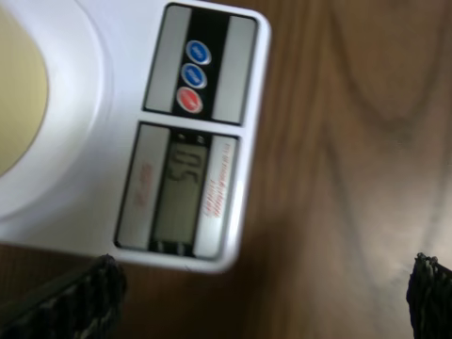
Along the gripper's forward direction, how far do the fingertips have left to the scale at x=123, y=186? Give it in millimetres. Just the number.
69
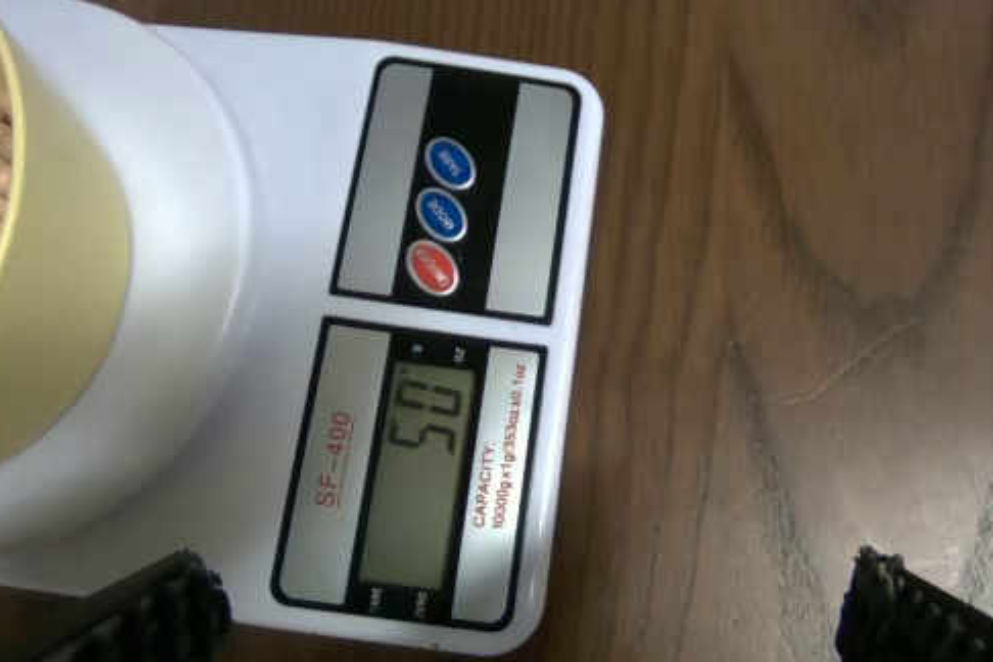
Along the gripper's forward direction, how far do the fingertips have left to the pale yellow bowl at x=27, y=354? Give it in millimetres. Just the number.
34
